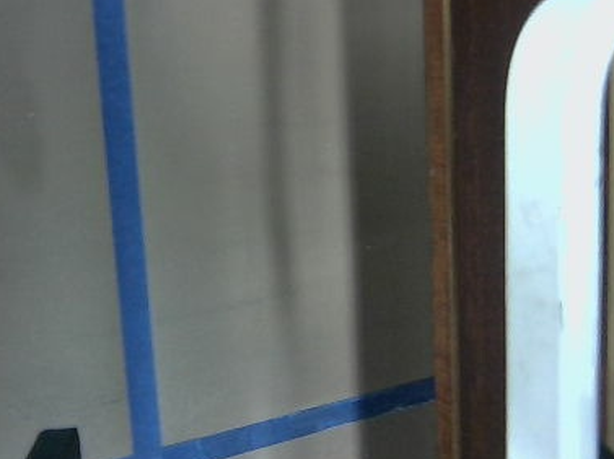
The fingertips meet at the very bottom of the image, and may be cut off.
Estimate how far the white handle at (x=551, y=267) sits to the left or right of the gripper tips.
1.6 inches to the right.
